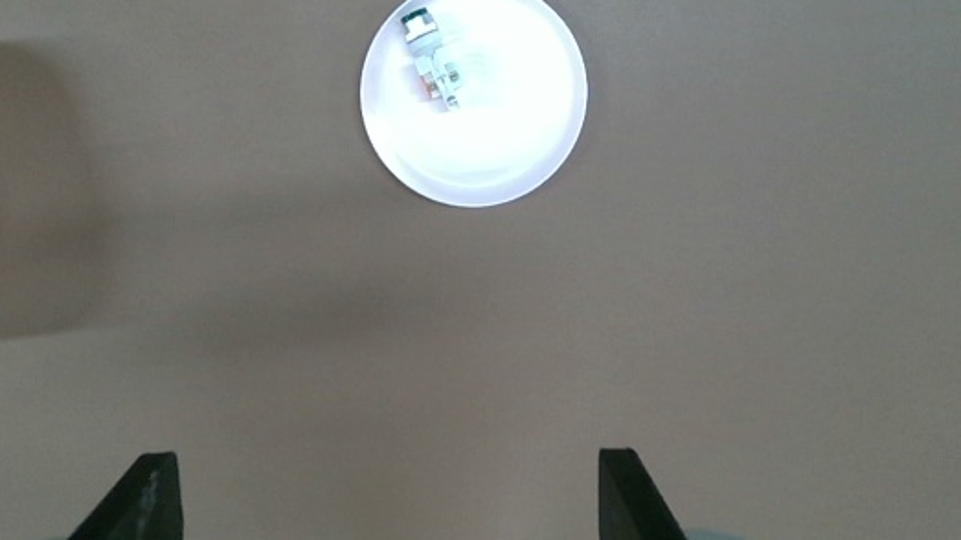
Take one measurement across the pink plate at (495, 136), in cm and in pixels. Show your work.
Actual span ≈ 18.5 cm
Edge pixels: (361, 92), (587, 92)
Apparent span = 587 − 361 = 226 px
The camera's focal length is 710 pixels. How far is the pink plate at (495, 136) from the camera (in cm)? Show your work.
Depth = focal length × actual span ÷ apparent span = 710 × 18.5 ÷ 226 = 58.1 cm
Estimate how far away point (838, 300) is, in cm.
61.5
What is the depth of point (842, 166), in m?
0.597
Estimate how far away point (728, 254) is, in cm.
61.1
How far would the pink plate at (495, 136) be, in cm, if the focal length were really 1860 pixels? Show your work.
Depth = focal length × actual span ÷ apparent span = 1860 × 18.5 ÷ 226 = 152.3 cm
